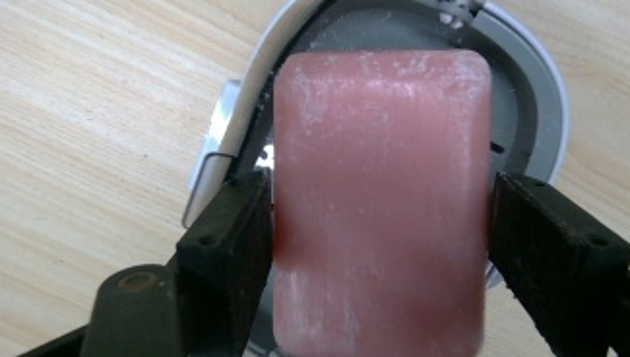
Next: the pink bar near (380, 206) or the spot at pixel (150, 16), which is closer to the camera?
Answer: pink bar near (380, 206)
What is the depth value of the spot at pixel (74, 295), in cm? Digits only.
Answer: 20.3
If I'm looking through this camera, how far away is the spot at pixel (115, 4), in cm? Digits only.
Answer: 16.3
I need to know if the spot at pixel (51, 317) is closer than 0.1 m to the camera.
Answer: no
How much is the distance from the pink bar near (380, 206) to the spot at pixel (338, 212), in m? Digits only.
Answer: 0.008
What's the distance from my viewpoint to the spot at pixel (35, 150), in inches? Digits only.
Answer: 7.3
